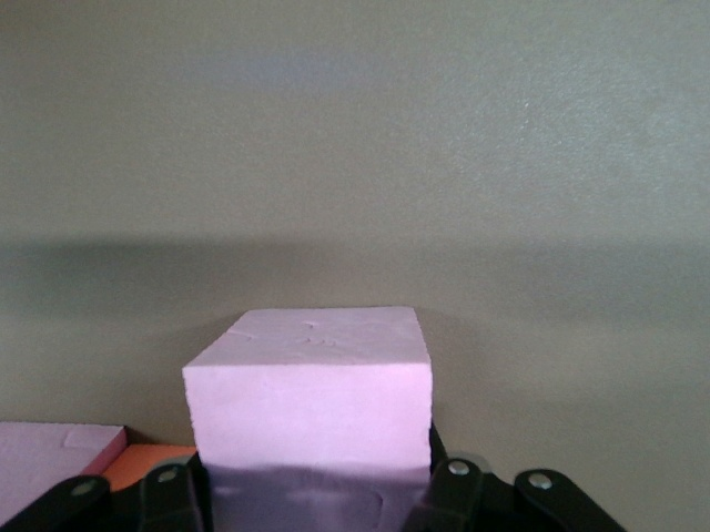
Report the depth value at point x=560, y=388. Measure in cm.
It's about 17.0 centimetres away.

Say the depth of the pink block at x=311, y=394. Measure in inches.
I'd estimate 4.1 inches.

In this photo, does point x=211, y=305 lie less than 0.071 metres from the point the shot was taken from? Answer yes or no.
No.

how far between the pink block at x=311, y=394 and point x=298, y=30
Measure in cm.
Around 12.3 centimetres.

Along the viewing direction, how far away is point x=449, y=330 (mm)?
166 millimetres or so.

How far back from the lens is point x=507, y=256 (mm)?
It's roughly 161 millimetres from the lens.

